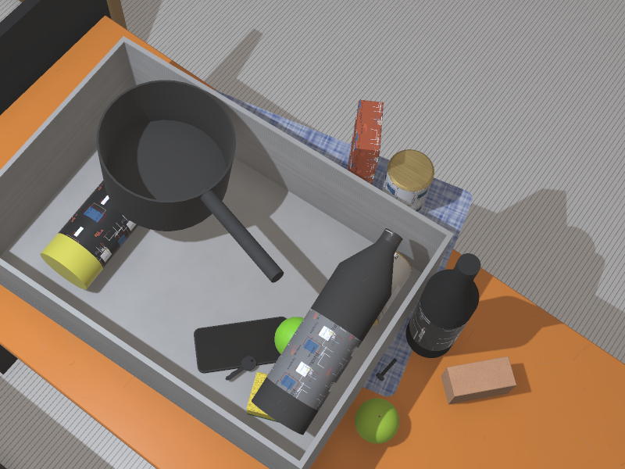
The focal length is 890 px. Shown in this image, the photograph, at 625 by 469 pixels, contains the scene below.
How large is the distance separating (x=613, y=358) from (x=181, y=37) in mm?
1644

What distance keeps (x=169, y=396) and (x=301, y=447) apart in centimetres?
20.8

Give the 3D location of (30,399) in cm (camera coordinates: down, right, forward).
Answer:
(39.7, -67.9, 215.1)

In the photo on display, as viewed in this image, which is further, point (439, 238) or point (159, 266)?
point (159, 266)

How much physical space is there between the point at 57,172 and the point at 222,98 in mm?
302

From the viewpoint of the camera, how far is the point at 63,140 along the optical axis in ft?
4.597

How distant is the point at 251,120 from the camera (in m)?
1.362

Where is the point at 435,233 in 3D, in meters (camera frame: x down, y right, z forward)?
(-0.002, 0.180, 1.308)

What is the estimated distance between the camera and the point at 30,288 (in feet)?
4.104

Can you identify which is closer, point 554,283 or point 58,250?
point 58,250

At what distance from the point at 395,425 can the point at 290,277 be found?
29.2cm

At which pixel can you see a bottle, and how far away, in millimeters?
(444, 308), 1211 millimeters

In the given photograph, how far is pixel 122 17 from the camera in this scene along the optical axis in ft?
7.586

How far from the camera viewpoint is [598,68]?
102.74 inches

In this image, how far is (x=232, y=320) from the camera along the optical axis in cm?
140.1

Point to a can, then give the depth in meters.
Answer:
[408,178], 1.394 meters

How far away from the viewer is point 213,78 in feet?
8.321

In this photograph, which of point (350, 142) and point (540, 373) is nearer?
point (540, 373)

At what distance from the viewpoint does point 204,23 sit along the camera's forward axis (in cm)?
261.1

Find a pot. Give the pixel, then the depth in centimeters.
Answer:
(173,161), 140.8 centimeters
